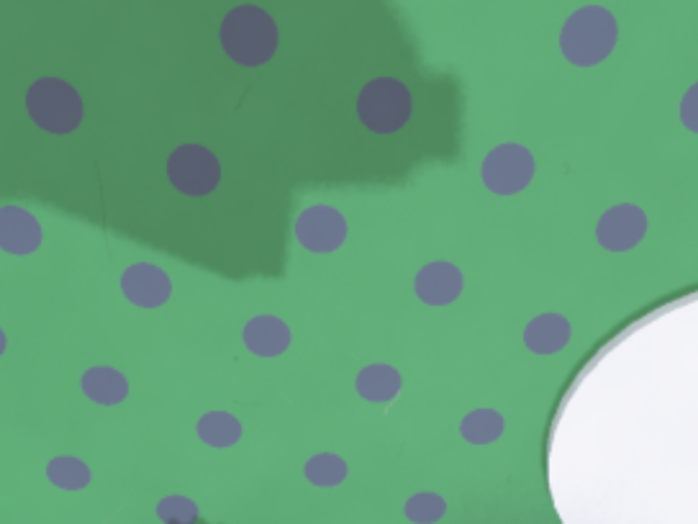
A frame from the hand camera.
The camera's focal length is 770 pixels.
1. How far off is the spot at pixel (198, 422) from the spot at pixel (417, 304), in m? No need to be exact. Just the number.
0.07
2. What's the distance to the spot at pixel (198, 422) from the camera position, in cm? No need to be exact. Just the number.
21
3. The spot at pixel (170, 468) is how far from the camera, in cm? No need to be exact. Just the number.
21
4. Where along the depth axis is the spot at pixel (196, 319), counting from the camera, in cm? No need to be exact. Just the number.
19
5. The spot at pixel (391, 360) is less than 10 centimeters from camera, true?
No
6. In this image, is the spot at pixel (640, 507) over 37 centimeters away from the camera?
No
